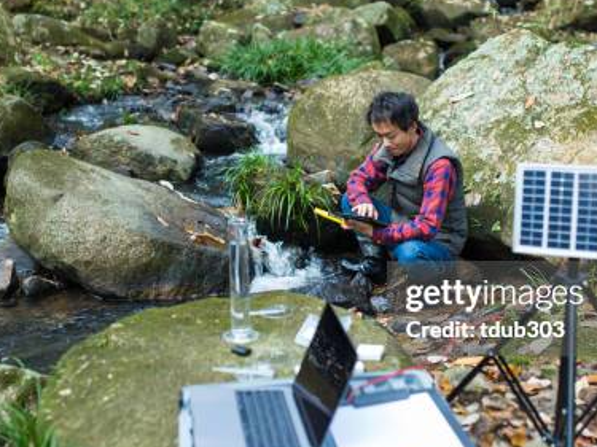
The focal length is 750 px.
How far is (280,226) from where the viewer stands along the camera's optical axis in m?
6.78

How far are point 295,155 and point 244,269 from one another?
5.02 meters

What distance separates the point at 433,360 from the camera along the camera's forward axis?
4389 millimetres

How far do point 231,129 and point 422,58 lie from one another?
474cm

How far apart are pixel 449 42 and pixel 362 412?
46.7 ft

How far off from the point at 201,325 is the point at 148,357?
1.13 feet

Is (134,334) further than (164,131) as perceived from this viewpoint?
No

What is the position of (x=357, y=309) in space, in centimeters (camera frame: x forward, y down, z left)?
(568, 64, -44)

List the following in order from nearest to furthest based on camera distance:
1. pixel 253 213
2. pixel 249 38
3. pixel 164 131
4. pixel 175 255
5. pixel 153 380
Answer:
1. pixel 153 380
2. pixel 175 255
3. pixel 253 213
4. pixel 164 131
5. pixel 249 38

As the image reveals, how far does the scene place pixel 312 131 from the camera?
789 centimetres

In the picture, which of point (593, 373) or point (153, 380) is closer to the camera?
point (153, 380)

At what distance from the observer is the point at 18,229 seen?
593cm

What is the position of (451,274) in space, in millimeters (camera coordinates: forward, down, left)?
(5305, 356, -1072)

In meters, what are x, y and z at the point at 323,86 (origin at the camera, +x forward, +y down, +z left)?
(7.97, -1.46, -0.27)

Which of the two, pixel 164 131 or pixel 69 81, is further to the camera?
pixel 69 81

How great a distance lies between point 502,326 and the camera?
4002 millimetres

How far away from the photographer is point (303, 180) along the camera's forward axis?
705cm

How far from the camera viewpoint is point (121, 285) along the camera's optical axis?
5.75 m

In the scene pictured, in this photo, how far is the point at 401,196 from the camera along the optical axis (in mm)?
5324

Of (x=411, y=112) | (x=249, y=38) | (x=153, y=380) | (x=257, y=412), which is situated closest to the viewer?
(x=257, y=412)

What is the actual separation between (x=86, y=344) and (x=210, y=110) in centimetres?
750

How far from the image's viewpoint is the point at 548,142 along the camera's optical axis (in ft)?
19.1

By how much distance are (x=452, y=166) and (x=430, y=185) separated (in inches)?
8.2
